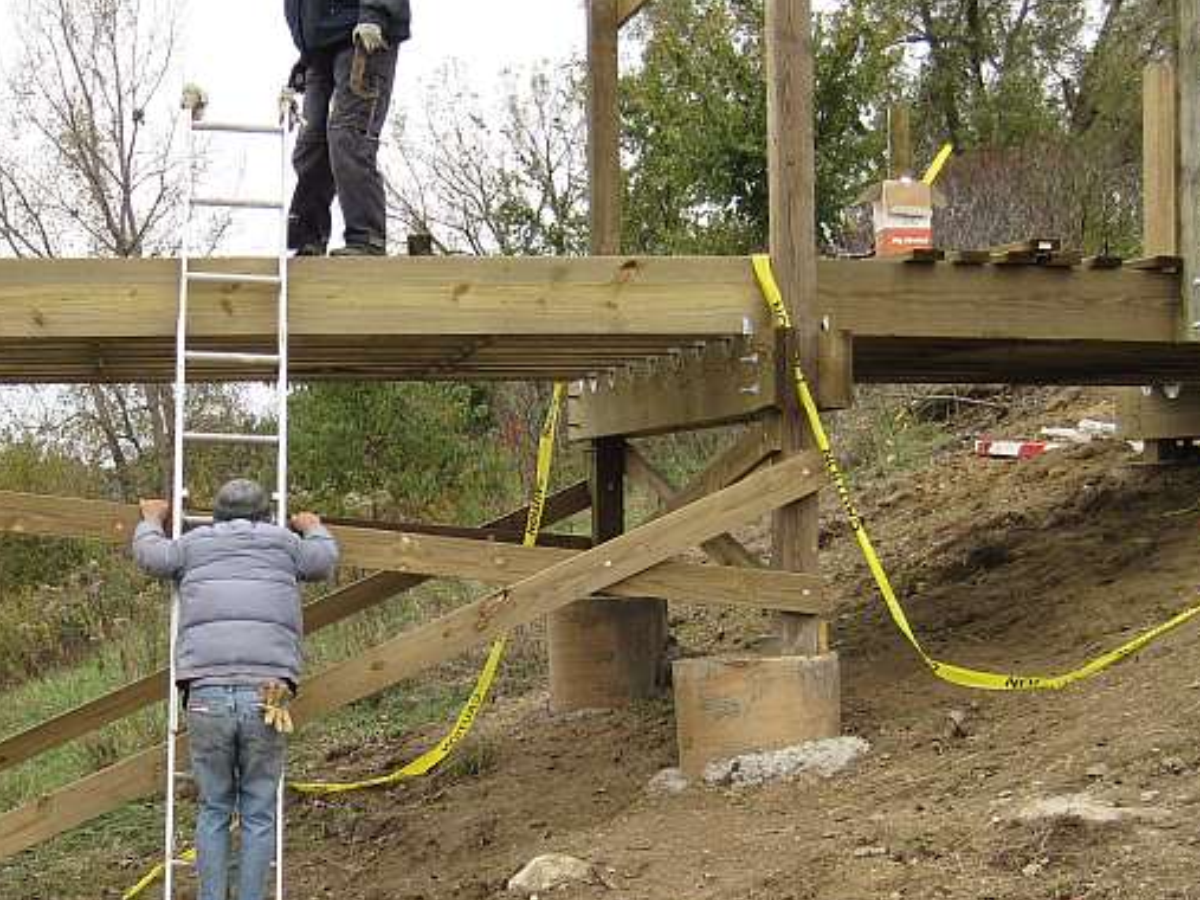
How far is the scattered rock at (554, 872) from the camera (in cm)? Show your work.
Edge pixels: (505, 889), (591, 863)
Physical span: about 35.0 cm
Span in the image = sqrt((591 - 505)^2 + (889 - 863)^2) = 90 px
Focal length: about 1740 px
Depth = focal length * physical span / span in the image = 1740 * 35.0 / 90 = 676.7 cm
